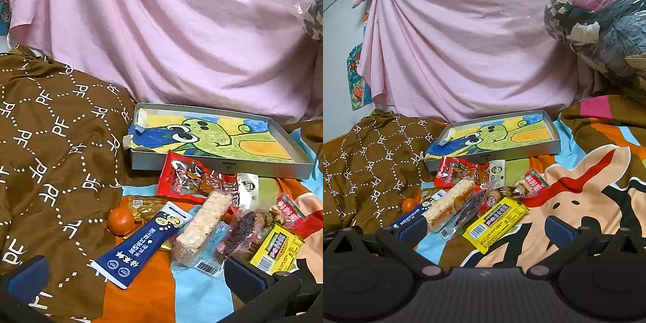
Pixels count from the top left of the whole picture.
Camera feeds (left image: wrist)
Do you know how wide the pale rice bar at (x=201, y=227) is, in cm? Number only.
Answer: 3.0
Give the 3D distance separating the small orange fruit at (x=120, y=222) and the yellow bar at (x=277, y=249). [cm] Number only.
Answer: 20.6
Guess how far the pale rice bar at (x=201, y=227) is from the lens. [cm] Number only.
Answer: 31.7
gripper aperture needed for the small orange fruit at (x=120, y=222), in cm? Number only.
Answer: 3.5
